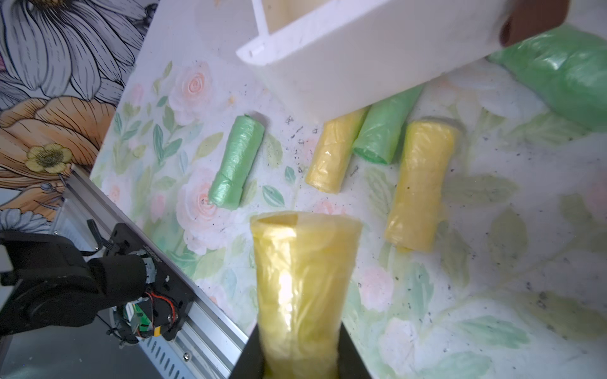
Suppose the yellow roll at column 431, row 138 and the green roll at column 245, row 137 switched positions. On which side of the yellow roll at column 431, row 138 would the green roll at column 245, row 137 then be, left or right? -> right
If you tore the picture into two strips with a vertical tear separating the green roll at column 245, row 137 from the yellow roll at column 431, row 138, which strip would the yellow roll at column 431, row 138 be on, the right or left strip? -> right
